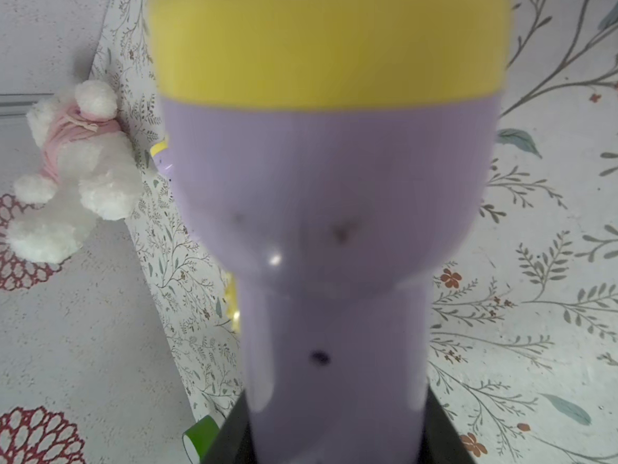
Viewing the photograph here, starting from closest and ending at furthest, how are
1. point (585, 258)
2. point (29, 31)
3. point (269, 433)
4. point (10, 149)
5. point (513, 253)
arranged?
point (269, 433)
point (585, 258)
point (513, 253)
point (29, 31)
point (10, 149)

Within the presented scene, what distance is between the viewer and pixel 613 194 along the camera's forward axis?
0.161 meters

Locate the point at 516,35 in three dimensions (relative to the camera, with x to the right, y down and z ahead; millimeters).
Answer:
(110, -96, 170)

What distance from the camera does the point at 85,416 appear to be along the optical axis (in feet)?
2.360

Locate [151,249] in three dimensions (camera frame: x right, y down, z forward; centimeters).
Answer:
(-28.7, 2.8, 68.4)

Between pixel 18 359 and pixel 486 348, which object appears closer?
pixel 486 348

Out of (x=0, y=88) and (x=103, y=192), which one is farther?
(x=0, y=88)

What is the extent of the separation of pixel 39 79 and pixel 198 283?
1.619ft

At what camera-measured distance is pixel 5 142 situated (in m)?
0.727

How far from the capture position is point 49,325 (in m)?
0.713

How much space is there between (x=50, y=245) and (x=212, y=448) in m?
0.533

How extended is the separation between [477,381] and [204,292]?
0.411 meters

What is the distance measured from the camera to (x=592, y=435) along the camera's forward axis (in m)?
0.202

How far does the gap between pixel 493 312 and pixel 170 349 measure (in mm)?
687

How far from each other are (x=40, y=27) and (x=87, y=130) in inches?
6.91

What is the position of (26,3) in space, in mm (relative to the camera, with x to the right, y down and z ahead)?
(-409, -311, 526)

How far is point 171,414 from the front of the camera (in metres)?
0.805

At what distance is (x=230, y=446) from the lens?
76 mm

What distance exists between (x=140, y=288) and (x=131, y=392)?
0.192 m

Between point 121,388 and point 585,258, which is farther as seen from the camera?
point 121,388

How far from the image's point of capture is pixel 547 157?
0.177 meters

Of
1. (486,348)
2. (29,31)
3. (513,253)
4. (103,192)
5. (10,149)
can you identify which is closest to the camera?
(513,253)

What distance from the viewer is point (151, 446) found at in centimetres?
77.3
